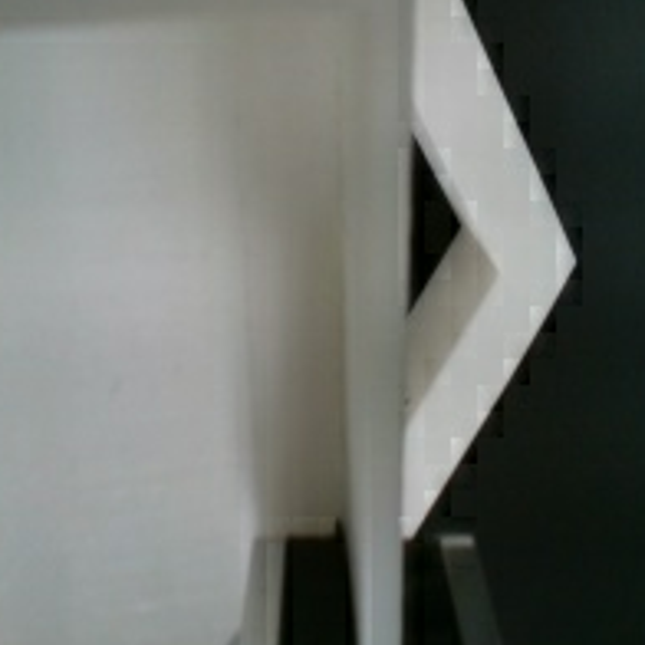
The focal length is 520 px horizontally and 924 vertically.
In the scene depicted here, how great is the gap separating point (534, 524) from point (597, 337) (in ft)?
0.175

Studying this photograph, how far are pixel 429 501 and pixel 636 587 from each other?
134mm

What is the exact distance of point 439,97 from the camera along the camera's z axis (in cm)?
15.5

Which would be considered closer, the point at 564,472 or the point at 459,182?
the point at 459,182

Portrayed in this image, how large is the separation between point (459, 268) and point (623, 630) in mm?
154

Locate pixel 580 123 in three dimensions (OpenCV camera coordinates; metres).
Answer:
(0.096, -0.042, 0.193)

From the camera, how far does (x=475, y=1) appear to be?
6.94 inches

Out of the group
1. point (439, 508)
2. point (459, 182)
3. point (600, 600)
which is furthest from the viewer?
point (600, 600)

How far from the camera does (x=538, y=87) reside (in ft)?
0.612

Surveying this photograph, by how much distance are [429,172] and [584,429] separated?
100 mm

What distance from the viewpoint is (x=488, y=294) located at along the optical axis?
0.174 meters

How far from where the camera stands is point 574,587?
24.4cm

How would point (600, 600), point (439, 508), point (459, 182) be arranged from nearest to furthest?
point (459, 182) → point (439, 508) → point (600, 600)

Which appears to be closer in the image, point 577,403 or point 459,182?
point 459,182

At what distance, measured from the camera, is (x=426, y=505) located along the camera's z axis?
0.616 ft

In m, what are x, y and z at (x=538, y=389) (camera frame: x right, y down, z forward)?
(0.089, 0.016, 0.216)

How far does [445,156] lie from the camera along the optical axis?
160 mm

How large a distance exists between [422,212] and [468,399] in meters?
0.041

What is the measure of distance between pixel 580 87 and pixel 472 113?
2.33 inches

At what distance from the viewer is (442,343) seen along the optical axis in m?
0.181

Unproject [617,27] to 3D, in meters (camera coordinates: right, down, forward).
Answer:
(0.106, -0.060, 0.187)

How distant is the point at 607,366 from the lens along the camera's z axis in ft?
0.720
